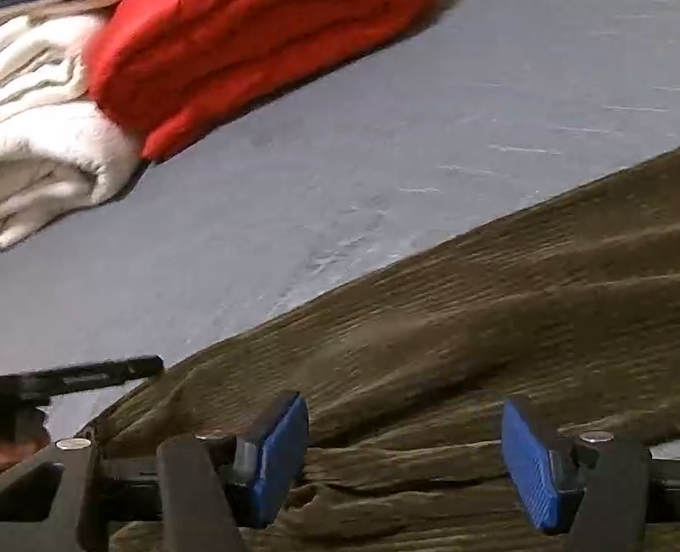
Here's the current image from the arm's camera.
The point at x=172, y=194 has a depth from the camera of 37.8 inches.
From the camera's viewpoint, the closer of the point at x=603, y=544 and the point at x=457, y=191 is the point at x=603, y=544.
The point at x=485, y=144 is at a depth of 22.6 inches.
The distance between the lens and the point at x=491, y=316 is 14.8 inches.
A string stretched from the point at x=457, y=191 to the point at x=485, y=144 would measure 2.6 inches.
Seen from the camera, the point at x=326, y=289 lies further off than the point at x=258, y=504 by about 18.5 inches.
